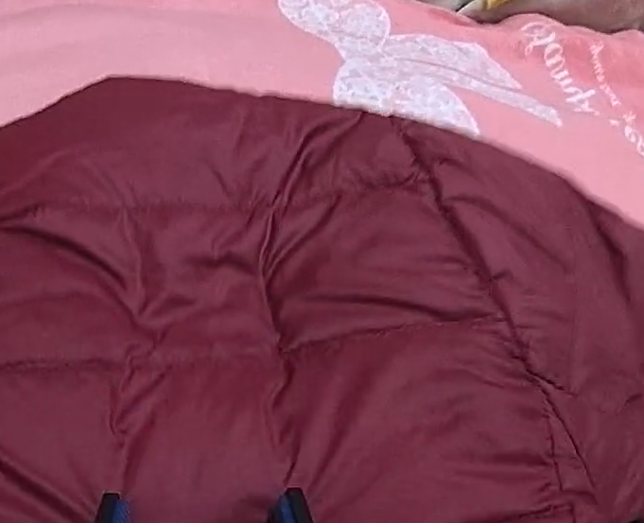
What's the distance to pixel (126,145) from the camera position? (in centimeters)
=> roughly 18 centimeters
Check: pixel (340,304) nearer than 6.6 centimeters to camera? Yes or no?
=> no
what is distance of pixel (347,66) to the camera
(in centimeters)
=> roughly 46 centimeters
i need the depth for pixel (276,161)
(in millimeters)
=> roughly 184 millimeters
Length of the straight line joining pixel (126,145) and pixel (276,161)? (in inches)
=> roughly 2 inches
